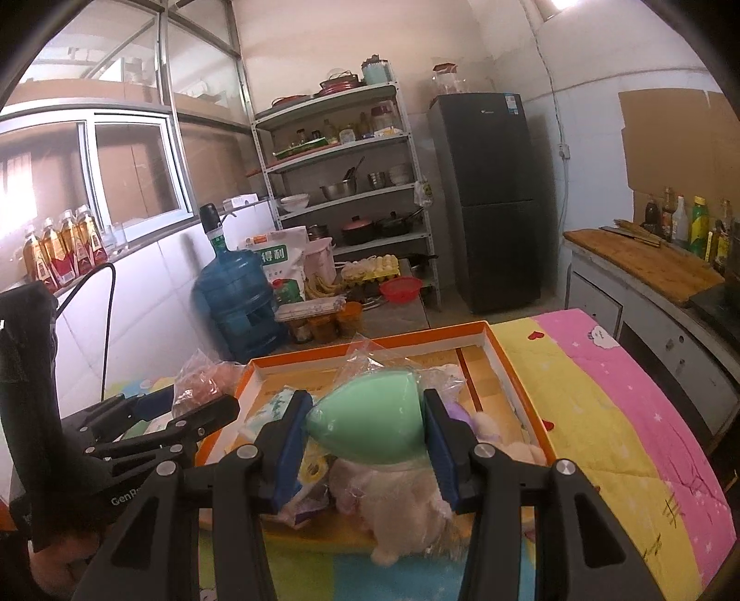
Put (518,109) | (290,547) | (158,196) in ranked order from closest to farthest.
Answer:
(290,547), (158,196), (518,109)

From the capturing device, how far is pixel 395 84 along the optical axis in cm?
131.5

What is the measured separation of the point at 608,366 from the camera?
0.224 metres

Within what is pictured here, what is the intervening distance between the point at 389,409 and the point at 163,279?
3.197ft

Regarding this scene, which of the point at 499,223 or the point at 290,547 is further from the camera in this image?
the point at 499,223

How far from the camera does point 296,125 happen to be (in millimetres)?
1740

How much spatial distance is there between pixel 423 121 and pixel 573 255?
5.155 ft

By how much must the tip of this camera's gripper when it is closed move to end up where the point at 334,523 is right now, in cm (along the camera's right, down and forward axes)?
(-2.5, 11.4, 4.5)

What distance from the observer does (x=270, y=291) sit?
1.026 m

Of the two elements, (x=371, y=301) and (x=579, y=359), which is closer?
(x=579, y=359)

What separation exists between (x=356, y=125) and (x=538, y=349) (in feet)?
6.908

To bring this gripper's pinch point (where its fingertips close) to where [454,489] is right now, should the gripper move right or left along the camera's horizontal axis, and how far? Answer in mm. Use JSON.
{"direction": "right", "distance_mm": 23}

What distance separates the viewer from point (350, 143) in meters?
1.571

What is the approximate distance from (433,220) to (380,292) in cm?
110.1

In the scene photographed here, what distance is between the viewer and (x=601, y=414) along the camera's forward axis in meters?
0.181

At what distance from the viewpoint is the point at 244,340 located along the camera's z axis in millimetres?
1028

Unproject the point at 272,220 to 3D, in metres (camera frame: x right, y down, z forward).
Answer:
(-0.647, -0.703, 1.776)

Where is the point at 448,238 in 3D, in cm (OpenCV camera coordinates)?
(63.9, -66.3, 209.8)

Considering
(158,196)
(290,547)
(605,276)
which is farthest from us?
(158,196)

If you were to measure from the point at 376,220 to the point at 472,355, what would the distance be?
1.891 m

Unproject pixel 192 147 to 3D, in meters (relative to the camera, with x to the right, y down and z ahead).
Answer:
(-0.989, -0.994, 1.150)

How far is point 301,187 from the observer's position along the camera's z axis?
1.988 metres

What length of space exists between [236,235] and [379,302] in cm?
81.4

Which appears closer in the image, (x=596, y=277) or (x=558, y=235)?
(x=596, y=277)

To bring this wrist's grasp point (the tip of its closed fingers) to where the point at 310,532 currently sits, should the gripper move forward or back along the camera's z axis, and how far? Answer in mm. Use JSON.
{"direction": "forward", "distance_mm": 40}

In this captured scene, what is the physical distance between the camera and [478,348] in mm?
315

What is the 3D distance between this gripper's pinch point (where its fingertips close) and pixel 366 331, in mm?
865
